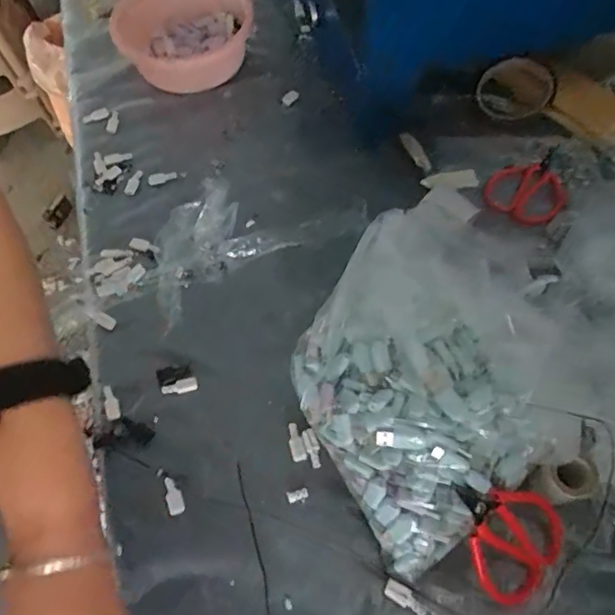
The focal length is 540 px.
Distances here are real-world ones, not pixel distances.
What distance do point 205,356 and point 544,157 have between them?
452mm

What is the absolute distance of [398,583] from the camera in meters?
0.41

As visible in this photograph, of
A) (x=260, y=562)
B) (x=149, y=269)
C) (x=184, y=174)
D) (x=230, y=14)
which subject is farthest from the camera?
(x=230, y=14)

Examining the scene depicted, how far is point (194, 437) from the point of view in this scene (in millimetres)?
480

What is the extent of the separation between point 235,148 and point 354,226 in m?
0.20

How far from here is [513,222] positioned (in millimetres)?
572

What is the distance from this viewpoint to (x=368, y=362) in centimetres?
42.6

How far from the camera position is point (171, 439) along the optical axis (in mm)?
479

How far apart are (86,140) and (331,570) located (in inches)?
21.59

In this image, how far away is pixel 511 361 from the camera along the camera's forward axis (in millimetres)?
431

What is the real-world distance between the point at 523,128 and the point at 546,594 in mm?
497

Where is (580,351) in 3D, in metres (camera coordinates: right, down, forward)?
(0.209, 0.034, 0.416)

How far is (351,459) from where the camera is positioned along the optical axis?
41.2 cm

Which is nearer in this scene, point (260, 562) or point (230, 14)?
point (260, 562)

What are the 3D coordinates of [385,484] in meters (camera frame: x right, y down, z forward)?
(0.058, 0.132, 0.399)

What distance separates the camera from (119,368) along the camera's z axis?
50.8 centimetres

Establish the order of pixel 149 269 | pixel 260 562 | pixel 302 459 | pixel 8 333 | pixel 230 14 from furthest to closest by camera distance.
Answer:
1. pixel 230 14
2. pixel 149 269
3. pixel 302 459
4. pixel 260 562
5. pixel 8 333

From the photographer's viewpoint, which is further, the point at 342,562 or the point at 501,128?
the point at 501,128

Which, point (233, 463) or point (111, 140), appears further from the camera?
point (111, 140)

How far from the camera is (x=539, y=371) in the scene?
1.396 ft

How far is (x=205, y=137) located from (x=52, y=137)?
48.71 inches

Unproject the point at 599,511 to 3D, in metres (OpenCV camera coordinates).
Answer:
(0.221, 0.155, 0.406)
